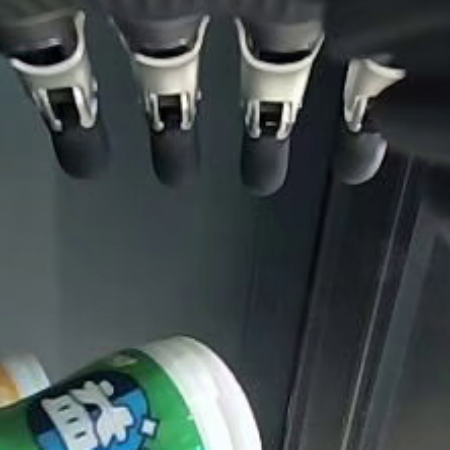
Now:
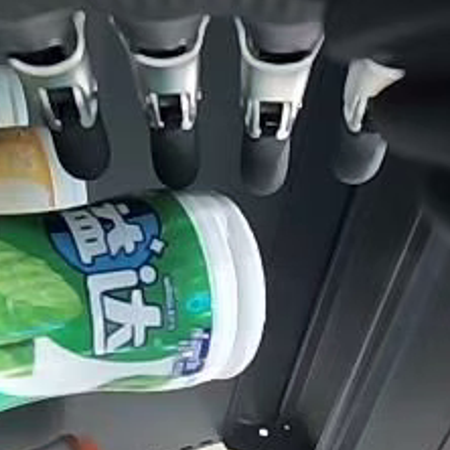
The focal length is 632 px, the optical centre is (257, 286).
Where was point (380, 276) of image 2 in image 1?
[346, 379]
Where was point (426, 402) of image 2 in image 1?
out of view
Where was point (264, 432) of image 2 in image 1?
out of view
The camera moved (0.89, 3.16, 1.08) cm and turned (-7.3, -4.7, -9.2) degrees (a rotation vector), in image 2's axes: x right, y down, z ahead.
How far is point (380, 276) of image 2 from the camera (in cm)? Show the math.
In image 1: (346, 379)
Lens distortion: small
Corrected for the turn = (346, 379) rotated by (7.3, 4.7, 9.2) degrees = (388, 316)
Parallax in y = 316 - 276 = 40 px
Pixels from centre = 316 - 286 = 30 px
Depth = (focal length * move down - pixels from centre * move ahead) / parallax = (632 * 3.16 - 30 * 1.08) / 40 = (1997.12 - 32.4) / 40 = 1964.72 / 40 = 49.1 cm
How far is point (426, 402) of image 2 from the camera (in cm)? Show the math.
In image 1: out of view, so can't triangulate
Depth ~ 46.8 cm
